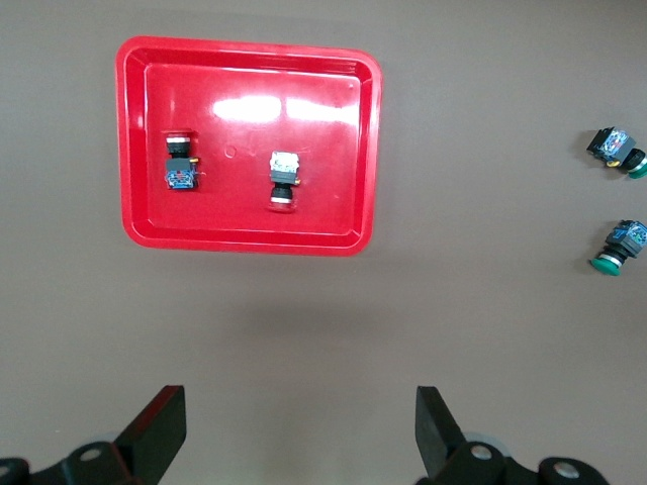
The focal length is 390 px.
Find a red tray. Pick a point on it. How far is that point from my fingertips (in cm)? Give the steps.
Where the fingertips would meet: pixel (302, 395), depth ≈ 16.4 cm
Red tray: pixel (250, 100), depth ≈ 51.9 cm
Forward = object depth - fingertip depth = 51.9 - 16.4 = 35.5 cm
Right of the fingertips ≈ -9.1 cm
Down from the fingertips ≈ -25.7 cm
Distance = √(forward² + right² + down²) = √(35.5² + (-9.1)² + (-25.7)²) = 44.8 cm
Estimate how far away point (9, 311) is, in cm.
56.3
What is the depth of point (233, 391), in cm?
59.9
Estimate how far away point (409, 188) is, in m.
0.55
